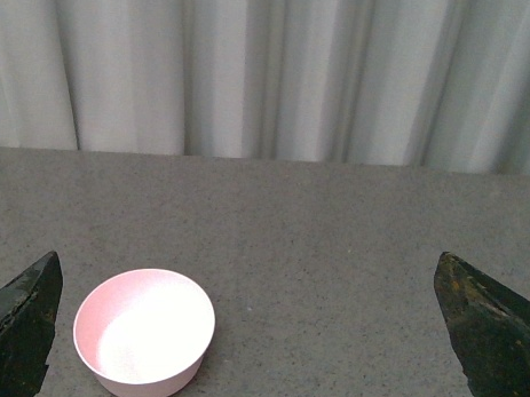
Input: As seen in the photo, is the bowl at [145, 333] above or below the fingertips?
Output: below
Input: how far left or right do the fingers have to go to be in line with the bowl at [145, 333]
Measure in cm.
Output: 6.3 to the left
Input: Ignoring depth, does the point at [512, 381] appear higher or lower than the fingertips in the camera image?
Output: lower
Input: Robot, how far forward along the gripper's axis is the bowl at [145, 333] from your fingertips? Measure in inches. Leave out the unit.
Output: 8.7
